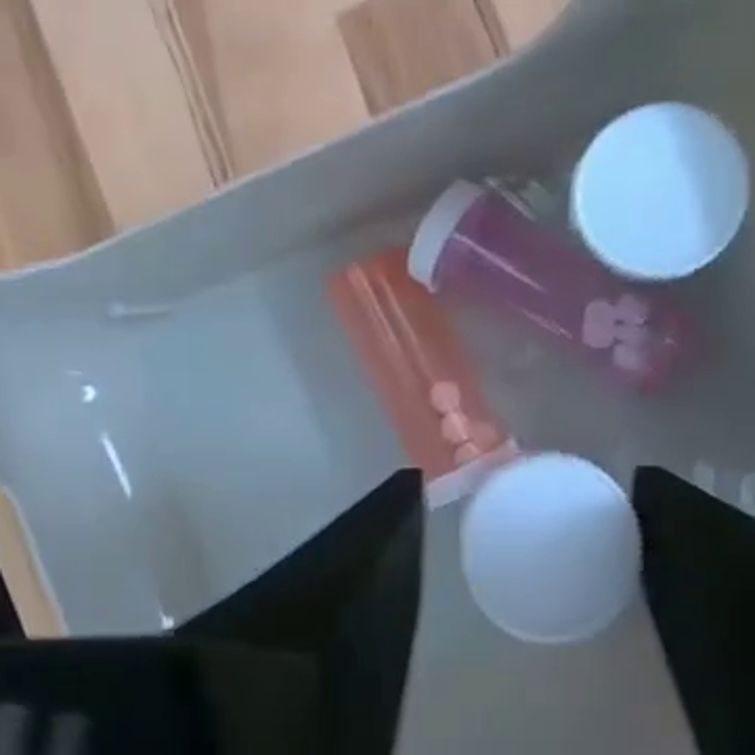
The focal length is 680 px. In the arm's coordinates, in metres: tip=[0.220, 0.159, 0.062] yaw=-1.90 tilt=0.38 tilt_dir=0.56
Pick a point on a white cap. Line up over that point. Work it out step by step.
White cap: at (550, 537)
Where the gripper would land: (539, 491)
Gap right in the image ≈ 0.004 m
Gap up in the image ≈ -0.004 m
Image right, in the arm's axes = (cos(yaw), sin(yaw)) = (cos(-1.90), sin(-1.90)) = (-0.323, -0.946)
Image up, in the arm's axes = (-sin(yaw), cos(yaw)) = (0.946, -0.323)
Move = gap right × image right + gap up × image up = 0.004 × (-0.323, -0.946) + (-0.004) × (0.946, -0.323) = (-0.005, -0.002) m
Target = tip + move = (0.220, 0.159) + (-0.005, -0.002) = (0.215, 0.157) m
Length of the move = √((-0.005)² + (-0.002)²) = 0.005 m
Lined up to begin with (within 0.02 m)? 0.005 < 0.02, so yes
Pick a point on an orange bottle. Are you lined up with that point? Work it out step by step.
Orange bottle: at (386, 296)
Where the gripper would land: (539, 491)
Gap right in the image ≈ -0.046 m
Gap up in the image ≈ 0.031 m
Image right, in the arm's axes = (cos(yaw), sin(yaw)) = (cos(-1.90), sin(-1.90)) = (-0.323, -0.946)
Image up, in the arm's axes = (-sin(yaw), cos(yaw)) = (0.946, -0.323)
Move = gap right × image right + gap up × image up = -0.046 × (-0.323, -0.946) + 0.031 × (0.946, -0.323) = (0.044, 0.034) m
Target = tip + move = (0.220, 0.159) + (0.044, 0.034) = (0.264, 0.193) m
Length of the move = √(0.044² + 0.034²) = 0.056 m
Lined up (within 0.02 m)? 0.056 ≥ 0.02, so no
